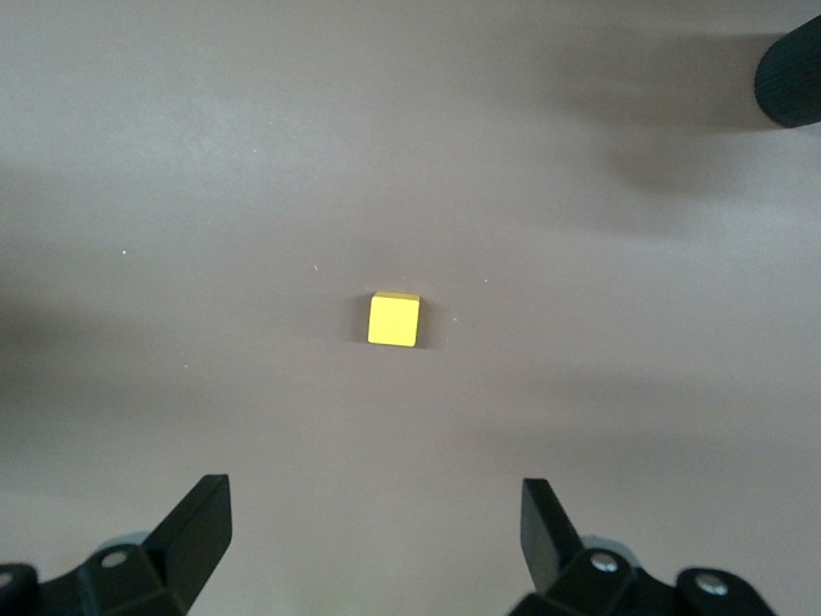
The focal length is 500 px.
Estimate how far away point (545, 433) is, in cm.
58.4
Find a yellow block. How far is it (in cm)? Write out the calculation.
Position in the image: (394, 311)
Opposite edges: (391, 345), (396, 293)
Size in pixels = sqrt((396 - 391)^2 + (345 - 293)^2) = 52 px
True size: about 5.4 cm
Distance = focal length * true size / size in pixels = 500 * 5.4 / 52 = 51.9 cm
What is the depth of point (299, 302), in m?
0.57
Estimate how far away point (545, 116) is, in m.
0.53
